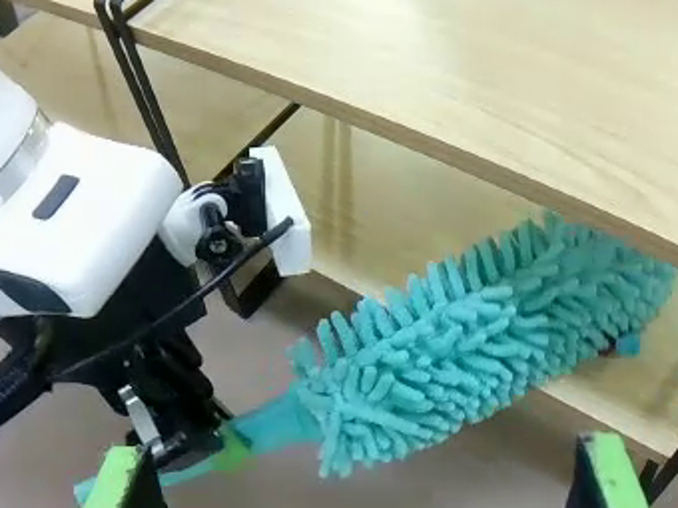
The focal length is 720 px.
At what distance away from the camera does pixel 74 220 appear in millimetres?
236

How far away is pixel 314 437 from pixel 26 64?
55.5 cm

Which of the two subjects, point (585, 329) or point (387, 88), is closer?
point (387, 88)

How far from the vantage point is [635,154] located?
318 millimetres

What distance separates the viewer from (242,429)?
0.41 meters

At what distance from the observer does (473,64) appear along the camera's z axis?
36.5 centimetres

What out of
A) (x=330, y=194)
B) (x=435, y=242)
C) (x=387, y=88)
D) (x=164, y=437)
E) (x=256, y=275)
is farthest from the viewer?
(x=256, y=275)

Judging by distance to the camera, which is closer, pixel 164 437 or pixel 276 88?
pixel 164 437

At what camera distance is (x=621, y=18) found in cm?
38.3

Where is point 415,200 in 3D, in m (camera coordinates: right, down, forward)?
(0.059, -0.041, 0.549)

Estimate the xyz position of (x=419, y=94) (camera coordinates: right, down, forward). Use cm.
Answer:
(4.0, -8.0, 35.4)

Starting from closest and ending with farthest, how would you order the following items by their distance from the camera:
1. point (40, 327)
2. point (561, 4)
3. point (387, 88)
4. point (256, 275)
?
1. point (40, 327)
2. point (387, 88)
3. point (561, 4)
4. point (256, 275)

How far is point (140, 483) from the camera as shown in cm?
12.6

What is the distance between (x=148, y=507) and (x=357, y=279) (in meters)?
0.38

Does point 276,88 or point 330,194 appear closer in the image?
point 276,88

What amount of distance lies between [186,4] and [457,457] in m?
0.41

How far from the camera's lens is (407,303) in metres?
0.42

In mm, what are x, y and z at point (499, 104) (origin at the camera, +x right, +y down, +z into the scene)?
(79, -74, 346)

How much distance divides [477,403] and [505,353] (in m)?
0.03

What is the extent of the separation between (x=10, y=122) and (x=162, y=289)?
9.3 centimetres

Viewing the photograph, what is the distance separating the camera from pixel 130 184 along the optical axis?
0.800ft

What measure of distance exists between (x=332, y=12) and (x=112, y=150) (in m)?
0.20

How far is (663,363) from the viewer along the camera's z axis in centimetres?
44.0
